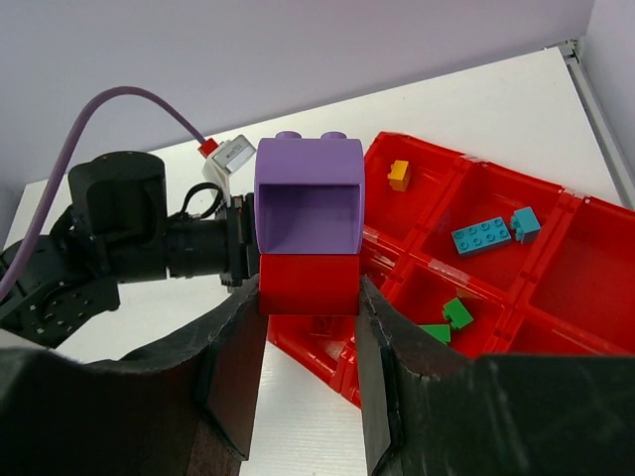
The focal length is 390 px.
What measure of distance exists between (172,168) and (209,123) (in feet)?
0.372

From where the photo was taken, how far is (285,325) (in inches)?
19.67

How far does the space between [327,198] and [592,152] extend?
518 millimetres

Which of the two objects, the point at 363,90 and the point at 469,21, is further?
the point at 363,90

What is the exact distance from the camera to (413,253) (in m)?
0.431

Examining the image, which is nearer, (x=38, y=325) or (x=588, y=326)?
(x=38, y=325)

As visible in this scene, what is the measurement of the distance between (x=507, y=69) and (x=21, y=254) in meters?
0.641

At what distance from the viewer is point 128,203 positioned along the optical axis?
0.308m

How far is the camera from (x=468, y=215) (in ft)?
1.675

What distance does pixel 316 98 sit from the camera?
26.41 inches

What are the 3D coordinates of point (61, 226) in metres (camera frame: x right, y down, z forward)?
(-0.219, -0.008, 0.319)

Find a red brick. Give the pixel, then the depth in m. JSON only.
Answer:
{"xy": [311, 283], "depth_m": 0.126}

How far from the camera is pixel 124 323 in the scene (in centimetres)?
63.0

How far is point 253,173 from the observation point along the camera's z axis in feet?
2.195

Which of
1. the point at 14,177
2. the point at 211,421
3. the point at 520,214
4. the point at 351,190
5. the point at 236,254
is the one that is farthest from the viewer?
the point at 14,177

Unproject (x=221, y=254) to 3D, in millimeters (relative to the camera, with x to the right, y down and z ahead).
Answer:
(-99, 17, 371)

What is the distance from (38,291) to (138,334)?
1.180ft

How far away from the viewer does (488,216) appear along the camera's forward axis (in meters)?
0.504
